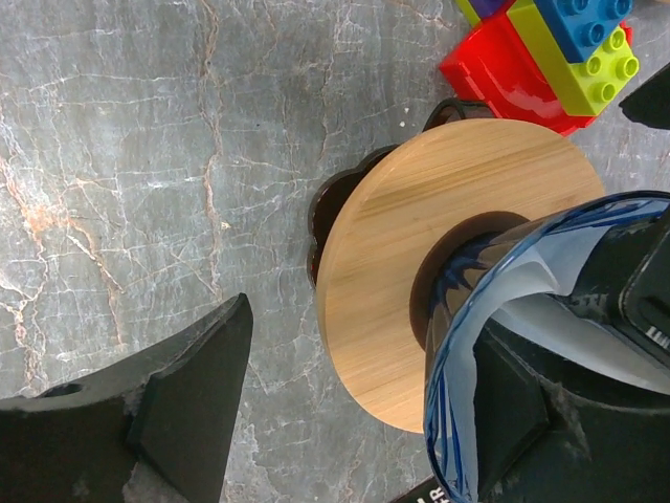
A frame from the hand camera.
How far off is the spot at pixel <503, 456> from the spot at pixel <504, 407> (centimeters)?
1.0 centimeters

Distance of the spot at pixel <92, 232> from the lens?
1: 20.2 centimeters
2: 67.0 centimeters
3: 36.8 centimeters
1: 20.2 centimeters

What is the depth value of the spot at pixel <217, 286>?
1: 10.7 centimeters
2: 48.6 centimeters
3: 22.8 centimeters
3: 22.8 centimeters

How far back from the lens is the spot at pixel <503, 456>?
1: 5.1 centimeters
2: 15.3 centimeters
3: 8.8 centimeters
3: 8.8 centimeters

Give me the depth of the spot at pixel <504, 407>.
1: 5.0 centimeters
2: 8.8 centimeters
2: 8.8 centimeters

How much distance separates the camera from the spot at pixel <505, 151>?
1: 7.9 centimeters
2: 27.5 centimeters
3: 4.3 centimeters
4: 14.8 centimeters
4: 14.8 centimeters

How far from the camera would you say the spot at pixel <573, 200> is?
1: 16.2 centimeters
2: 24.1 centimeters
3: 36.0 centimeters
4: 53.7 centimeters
1: 16.2 centimeters

